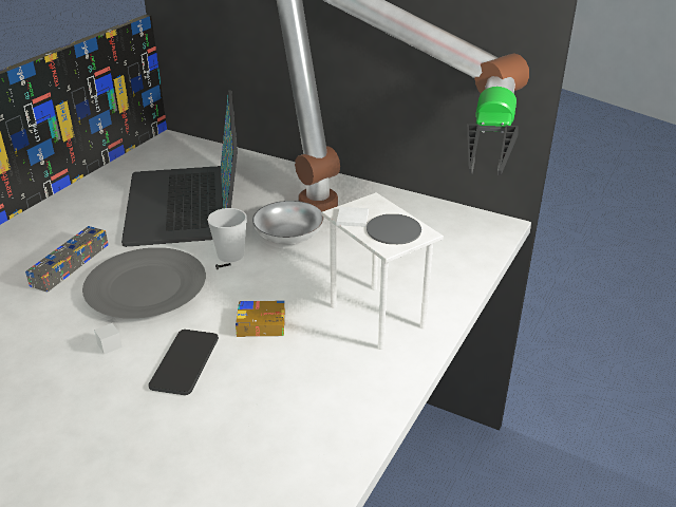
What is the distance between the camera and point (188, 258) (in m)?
1.537

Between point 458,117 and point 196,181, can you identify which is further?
point 196,181

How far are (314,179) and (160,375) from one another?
0.589 metres

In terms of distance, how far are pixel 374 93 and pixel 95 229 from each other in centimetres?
69.4

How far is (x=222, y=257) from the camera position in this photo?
60.82 inches

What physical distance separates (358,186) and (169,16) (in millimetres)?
655

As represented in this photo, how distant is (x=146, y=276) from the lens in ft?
4.925

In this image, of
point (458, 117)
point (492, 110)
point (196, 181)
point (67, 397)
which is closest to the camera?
point (67, 397)

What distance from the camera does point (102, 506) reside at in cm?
104.6

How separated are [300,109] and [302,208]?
0.223 m

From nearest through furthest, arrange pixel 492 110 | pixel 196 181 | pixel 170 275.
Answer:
pixel 492 110
pixel 170 275
pixel 196 181

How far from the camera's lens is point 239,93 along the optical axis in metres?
1.909

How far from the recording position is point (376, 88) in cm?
170.7

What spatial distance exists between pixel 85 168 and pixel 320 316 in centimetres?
82.3

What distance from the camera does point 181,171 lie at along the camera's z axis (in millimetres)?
1861

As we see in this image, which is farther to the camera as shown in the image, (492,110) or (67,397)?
(492,110)

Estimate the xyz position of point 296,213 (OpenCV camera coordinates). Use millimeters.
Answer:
(-94, -90, 1681)

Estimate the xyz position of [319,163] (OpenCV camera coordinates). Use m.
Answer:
(-0.041, -0.199, 1.638)

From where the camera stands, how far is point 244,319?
1.350 meters

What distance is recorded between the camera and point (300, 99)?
159.3 centimetres

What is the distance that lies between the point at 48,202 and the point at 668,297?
79.36 inches

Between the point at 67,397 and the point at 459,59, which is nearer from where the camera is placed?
the point at 67,397

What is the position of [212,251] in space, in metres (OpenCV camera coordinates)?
(-0.267, -0.003, 1.582)
